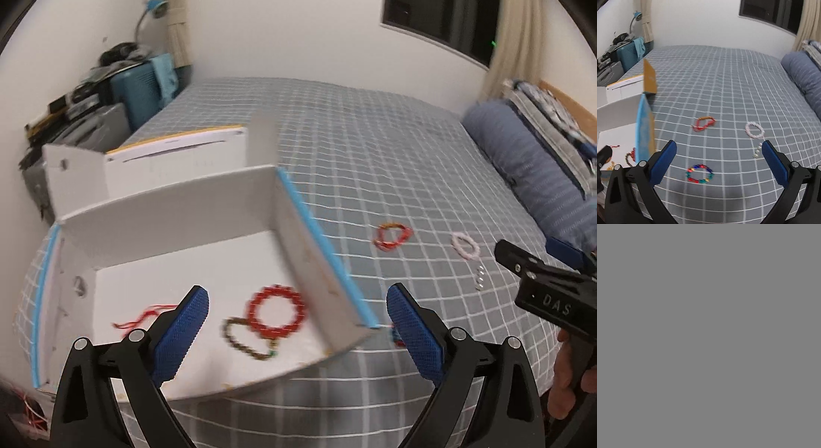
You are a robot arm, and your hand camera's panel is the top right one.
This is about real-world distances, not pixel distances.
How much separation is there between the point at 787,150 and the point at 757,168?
5.36 inches

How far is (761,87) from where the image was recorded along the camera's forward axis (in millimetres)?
569

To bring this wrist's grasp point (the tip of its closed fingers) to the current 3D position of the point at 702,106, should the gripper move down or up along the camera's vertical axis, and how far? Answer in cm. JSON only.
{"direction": "up", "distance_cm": 6.1}

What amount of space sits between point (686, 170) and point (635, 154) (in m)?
0.141

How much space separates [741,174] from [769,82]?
0.621 m

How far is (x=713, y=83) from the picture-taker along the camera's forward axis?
1.814 ft

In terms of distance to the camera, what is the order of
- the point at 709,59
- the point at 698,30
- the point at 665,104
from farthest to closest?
the point at 698,30 > the point at 709,59 > the point at 665,104

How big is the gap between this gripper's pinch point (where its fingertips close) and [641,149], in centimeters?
17.1

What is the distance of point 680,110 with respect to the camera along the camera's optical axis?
1.307ft

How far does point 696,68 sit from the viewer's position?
69.0cm

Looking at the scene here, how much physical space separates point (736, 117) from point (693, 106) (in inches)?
6.62

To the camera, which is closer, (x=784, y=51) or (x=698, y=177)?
(x=698, y=177)

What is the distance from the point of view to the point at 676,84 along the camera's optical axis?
53.3 cm

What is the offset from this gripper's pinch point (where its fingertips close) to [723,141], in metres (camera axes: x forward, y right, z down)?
(0.178, 0.028, 0.051)

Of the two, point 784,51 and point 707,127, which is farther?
point 784,51

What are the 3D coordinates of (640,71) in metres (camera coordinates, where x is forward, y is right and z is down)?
(0.676, -0.559, -0.318)

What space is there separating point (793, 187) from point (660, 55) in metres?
1.149

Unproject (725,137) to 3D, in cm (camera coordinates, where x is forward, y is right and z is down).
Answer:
(31.6, 5.0, 7.9)

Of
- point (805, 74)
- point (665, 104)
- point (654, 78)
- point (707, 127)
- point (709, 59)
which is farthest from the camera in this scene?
point (709, 59)

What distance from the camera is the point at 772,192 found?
0.612 ft

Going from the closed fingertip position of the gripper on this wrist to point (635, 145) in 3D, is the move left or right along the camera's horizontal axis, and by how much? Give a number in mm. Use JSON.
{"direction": "left", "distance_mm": 165}

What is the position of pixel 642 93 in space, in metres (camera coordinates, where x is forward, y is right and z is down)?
(0.280, -0.208, -0.057)

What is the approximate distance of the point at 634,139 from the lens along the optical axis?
0.962 ft

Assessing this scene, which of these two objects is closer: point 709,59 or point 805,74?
point 805,74

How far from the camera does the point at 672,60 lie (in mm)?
792

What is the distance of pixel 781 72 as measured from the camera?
73.8 centimetres

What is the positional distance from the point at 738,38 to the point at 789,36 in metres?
0.601
